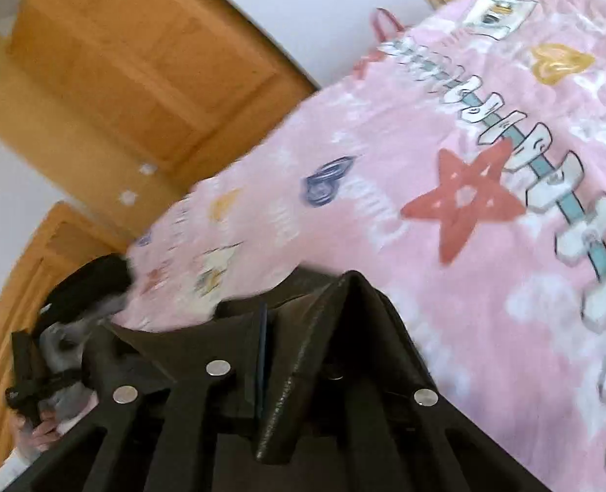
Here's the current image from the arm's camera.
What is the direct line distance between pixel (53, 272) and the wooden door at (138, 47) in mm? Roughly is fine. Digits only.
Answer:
1176
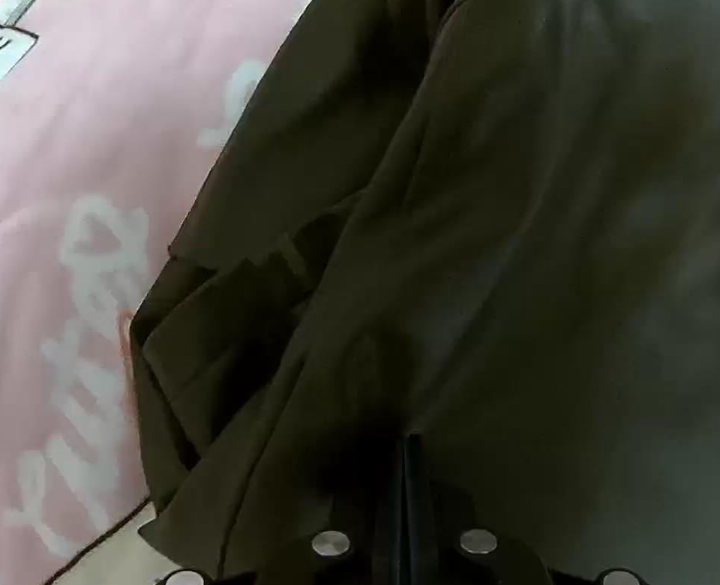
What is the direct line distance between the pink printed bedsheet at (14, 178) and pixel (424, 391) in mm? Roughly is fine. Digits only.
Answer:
217
